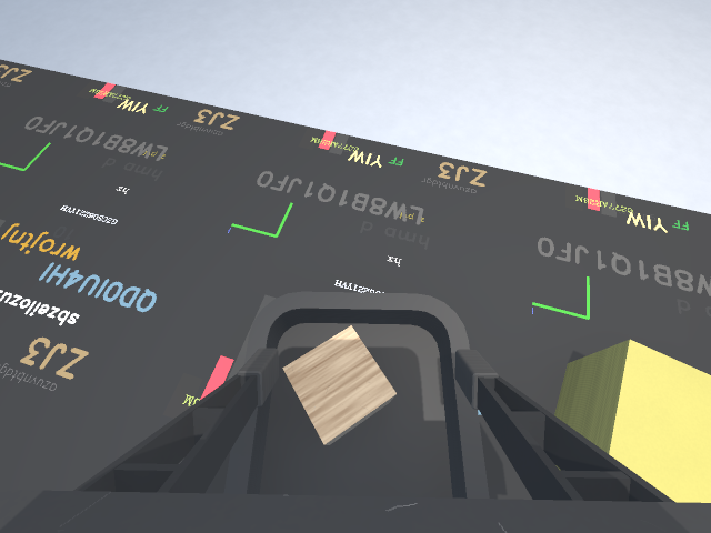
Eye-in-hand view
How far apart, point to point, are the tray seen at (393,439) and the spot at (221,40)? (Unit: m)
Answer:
Close to 1.90 metres.
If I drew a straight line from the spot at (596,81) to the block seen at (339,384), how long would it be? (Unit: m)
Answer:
Best guess: 1.86 metres.
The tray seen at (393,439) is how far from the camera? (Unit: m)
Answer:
The depth is 0.15 metres.
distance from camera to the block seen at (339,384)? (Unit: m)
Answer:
It's roughly 0.13 metres from the lens.
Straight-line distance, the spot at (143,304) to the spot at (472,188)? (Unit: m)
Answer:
My estimate is 0.20 metres.
